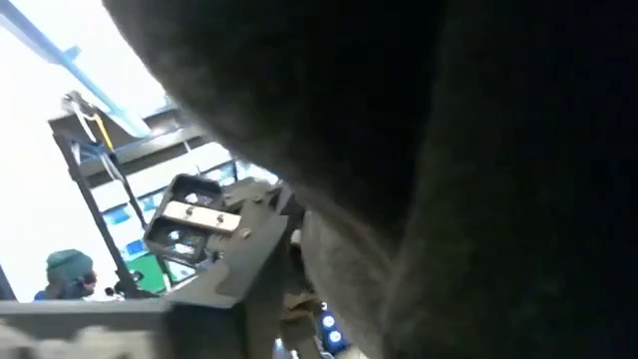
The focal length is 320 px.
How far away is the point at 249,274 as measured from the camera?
69 millimetres

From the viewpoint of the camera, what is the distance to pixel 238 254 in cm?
7.7

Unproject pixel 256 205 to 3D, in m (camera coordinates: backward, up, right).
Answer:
(-0.192, -0.015, -0.036)

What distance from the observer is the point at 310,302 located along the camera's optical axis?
20.0cm

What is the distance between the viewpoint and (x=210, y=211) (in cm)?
19.9

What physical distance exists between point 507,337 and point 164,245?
0.606 ft

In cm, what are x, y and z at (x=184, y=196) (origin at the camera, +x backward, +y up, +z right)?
(-20.5, -1.0, -8.4)

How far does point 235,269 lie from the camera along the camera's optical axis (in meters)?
0.070

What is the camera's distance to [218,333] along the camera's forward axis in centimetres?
5.4

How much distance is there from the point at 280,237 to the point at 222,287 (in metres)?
0.028

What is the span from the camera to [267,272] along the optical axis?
0.077m

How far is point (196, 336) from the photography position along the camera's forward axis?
0.046 m

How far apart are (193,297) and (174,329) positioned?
19mm

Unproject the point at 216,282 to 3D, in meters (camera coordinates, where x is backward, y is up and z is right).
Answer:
(-0.065, -0.020, -0.020)

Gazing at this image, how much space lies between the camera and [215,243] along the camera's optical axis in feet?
0.618
